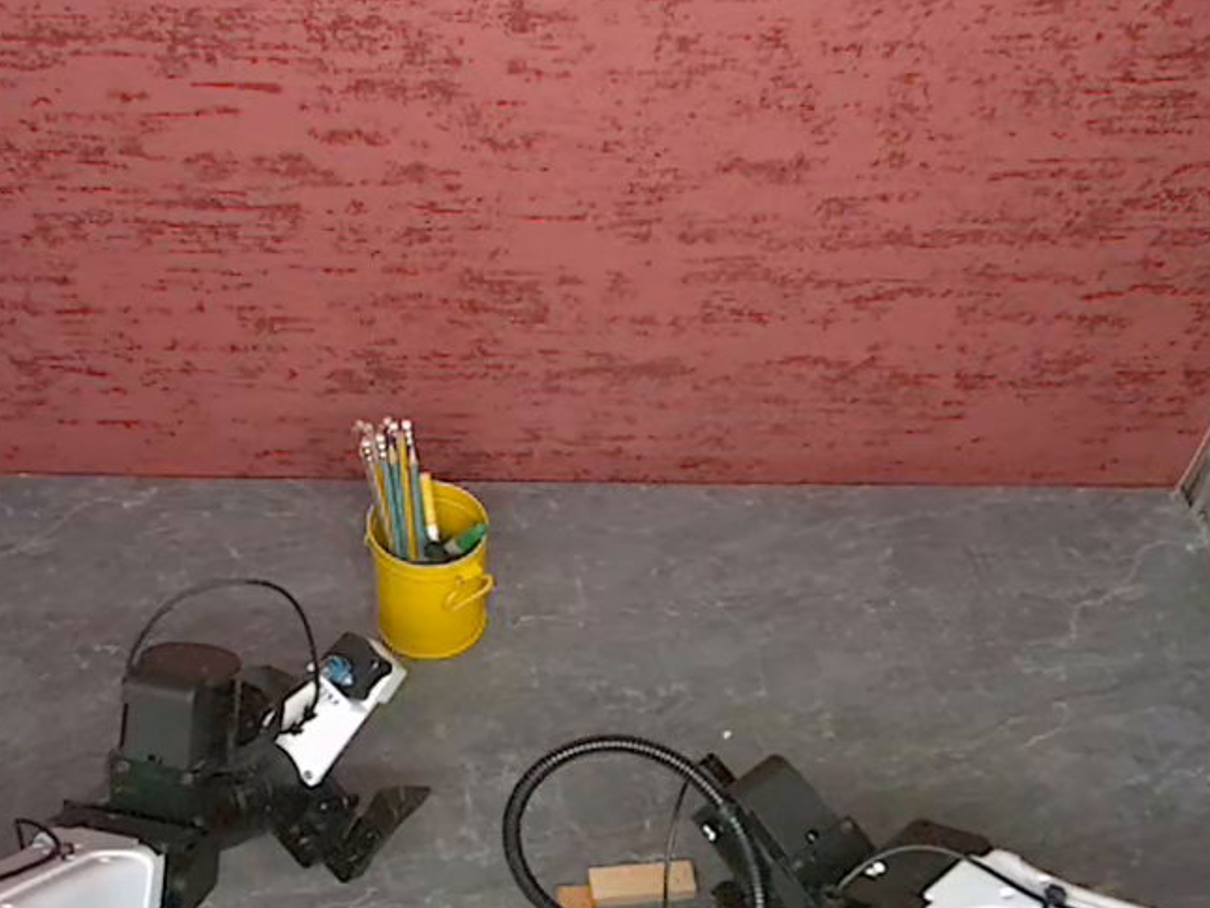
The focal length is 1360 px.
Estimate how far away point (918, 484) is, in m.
1.256
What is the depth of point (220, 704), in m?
0.761
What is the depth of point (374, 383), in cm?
118.1
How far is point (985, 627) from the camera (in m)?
1.151
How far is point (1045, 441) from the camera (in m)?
1.221
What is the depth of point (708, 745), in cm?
107.1
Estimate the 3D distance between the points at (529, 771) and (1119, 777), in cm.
57.2
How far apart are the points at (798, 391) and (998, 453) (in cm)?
21.0
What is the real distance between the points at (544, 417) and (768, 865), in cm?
57.9
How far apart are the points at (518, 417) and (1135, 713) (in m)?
0.570
